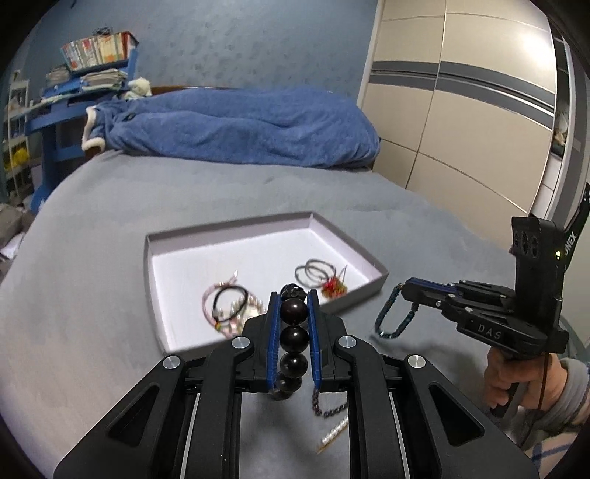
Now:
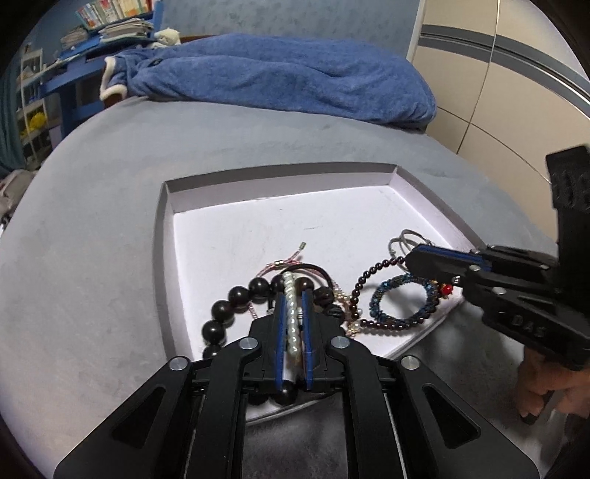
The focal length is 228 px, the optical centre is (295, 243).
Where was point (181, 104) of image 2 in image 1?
[151, 159]
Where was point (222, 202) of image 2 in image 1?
[184, 248]
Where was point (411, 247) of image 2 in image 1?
[316, 270]
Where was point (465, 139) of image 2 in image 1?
[414, 169]
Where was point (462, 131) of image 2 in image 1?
[411, 161]
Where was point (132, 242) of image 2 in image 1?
[127, 273]
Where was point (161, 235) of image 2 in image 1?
[148, 267]
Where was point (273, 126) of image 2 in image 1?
[225, 183]
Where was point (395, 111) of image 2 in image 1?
[338, 155]
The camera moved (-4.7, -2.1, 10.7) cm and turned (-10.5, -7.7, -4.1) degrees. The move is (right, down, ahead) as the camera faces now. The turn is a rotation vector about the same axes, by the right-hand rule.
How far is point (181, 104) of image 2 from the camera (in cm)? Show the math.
Same point in image 1: (151, 159)
Lens distortion: too large to triangulate
Depth by eye ≈ 57.7 cm
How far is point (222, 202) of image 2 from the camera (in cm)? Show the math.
Same point in image 1: (184, 248)
Lens distortion: too large to triangulate
Depth by eye ≈ 21.1 cm
